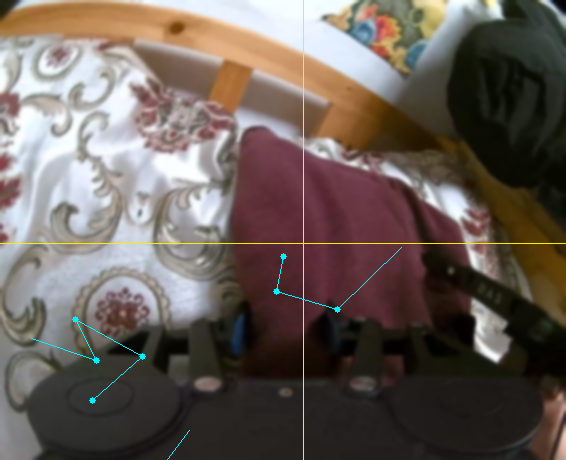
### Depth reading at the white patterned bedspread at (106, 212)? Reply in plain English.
It's roughly 0.175 metres from the lens.

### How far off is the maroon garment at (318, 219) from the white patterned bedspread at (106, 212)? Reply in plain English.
I get 0.166 metres.

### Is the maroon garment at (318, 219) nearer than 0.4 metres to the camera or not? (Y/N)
Y

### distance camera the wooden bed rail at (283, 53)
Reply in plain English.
About 0.310 metres.

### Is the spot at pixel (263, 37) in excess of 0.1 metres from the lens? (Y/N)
Y

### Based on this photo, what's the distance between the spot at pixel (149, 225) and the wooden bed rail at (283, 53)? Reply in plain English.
roughly 0.305 metres

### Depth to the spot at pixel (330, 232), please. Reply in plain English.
0.185 metres.

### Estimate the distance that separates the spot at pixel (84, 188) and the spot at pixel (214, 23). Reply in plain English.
Looks like 0.274 metres.

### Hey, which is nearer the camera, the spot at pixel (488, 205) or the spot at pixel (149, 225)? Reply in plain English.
Pretty sure it's the spot at pixel (149, 225).

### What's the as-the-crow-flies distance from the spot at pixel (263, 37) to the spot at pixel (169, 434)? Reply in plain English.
approx 0.415 metres

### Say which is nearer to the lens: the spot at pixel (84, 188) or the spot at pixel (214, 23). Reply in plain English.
The spot at pixel (84, 188) is closest.

